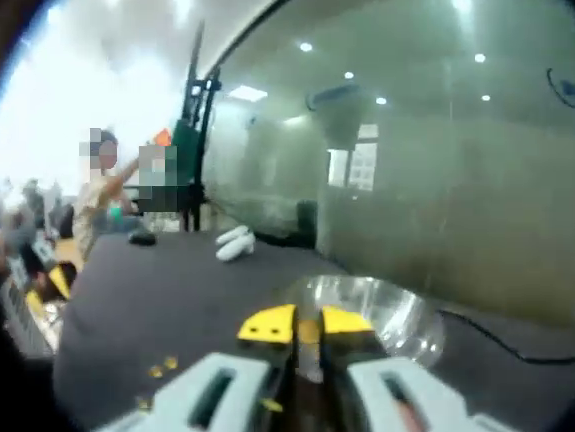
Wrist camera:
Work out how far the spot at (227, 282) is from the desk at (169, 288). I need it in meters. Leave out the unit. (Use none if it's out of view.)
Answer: 0.128
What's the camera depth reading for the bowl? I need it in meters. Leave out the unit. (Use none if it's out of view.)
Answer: 0.231
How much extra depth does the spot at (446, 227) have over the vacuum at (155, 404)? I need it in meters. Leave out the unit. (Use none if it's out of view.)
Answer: none
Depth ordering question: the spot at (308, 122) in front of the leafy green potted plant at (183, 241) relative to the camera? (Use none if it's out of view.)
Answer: none
